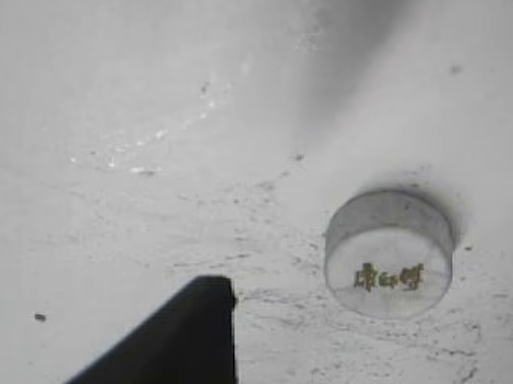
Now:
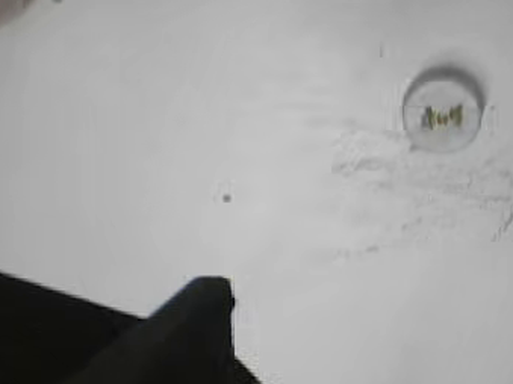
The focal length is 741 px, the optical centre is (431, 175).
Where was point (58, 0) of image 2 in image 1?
out of view
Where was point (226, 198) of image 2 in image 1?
[42, 319]
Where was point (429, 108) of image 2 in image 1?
[368, 264]
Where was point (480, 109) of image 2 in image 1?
[450, 261]
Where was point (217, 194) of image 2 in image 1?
[24, 310]
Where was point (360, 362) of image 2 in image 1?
out of view
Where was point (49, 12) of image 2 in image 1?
out of view
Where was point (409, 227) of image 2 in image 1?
[323, 370]
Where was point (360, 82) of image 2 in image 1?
[258, 195]
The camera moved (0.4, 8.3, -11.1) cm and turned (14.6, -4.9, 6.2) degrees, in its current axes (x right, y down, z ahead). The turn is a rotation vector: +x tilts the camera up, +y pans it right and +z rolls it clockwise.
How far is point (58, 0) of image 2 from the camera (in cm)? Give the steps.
In image 1: out of view, so can't triangulate
Depth: about 26.2 cm
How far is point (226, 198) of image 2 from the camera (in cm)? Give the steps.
In image 1: (42, 319)
Lens distortion: small
With the camera's turn undone = (42, 319) rotated by (-14.6, 4.9, -6.2) degrees = (117, 561)
Disparity in y = 561 - 198 = 363 px
Pixels from centre = 561 - 175 = 386 px
Depth = (focal length * move down - pixels from centre * move ahead) / disparity = (741 * 8.3 - 386 * (-11.1)) / 363 = (6150.3 - (-4284.6)) / 363 = 10434.9 / 363 = 28.7 cm
